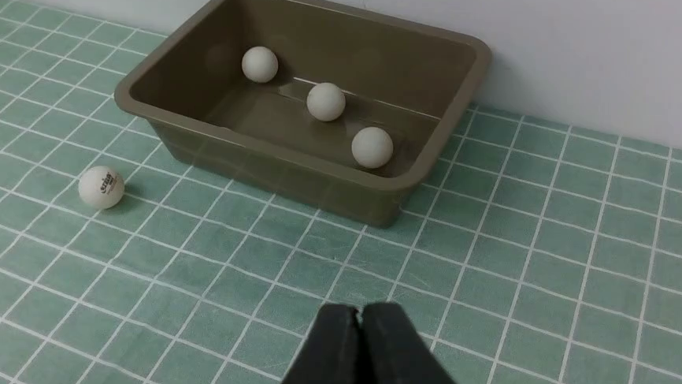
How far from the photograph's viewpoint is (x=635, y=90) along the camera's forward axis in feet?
2.234

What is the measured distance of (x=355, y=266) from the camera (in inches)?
24.56

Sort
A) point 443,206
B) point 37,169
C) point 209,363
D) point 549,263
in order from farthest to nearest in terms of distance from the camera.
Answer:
point 37,169 > point 443,206 > point 549,263 > point 209,363

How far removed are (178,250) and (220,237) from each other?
0.126 feet

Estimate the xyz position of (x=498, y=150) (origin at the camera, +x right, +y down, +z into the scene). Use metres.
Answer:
(0.157, -0.042, 0.716)

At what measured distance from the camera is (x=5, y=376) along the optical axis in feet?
1.857

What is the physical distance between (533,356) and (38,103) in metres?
0.588

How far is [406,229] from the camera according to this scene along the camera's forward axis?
2.134 ft

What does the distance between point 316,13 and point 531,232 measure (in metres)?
0.311

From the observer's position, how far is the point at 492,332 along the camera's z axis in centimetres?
57.2

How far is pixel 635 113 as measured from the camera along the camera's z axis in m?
0.701

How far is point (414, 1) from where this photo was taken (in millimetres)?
711

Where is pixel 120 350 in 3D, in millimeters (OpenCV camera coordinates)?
(-176, 127, 576)

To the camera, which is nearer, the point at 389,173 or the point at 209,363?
the point at 209,363

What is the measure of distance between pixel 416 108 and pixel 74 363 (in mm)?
416

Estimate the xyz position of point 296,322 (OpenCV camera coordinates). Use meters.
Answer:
(-0.036, 0.107, 0.586)

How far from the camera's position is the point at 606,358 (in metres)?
0.552

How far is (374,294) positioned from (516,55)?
0.286 meters

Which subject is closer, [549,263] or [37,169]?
[549,263]

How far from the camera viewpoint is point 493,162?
70.5 centimetres

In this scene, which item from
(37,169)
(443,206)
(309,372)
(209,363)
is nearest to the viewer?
(309,372)

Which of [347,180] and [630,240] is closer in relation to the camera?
[347,180]

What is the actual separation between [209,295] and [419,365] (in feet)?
1.753
